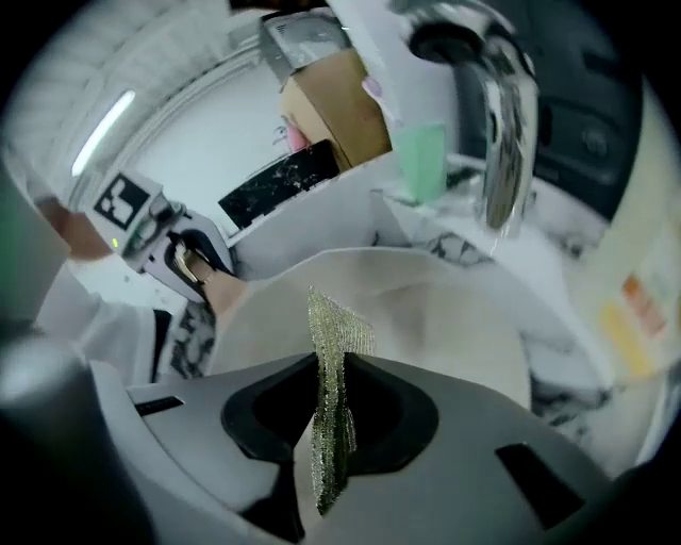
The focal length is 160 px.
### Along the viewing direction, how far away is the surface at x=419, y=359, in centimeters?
Somewhere near 17.9 centimeters.

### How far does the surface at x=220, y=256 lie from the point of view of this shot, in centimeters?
It's about 19.0 centimeters away.

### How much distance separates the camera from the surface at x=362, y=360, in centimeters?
It's about 9.1 centimeters away.

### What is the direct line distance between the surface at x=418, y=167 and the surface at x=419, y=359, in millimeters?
Roughly 239 millimeters in a straight line.

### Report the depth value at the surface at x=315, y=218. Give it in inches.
The depth is 10.3 inches.

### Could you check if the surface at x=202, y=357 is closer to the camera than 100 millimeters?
no

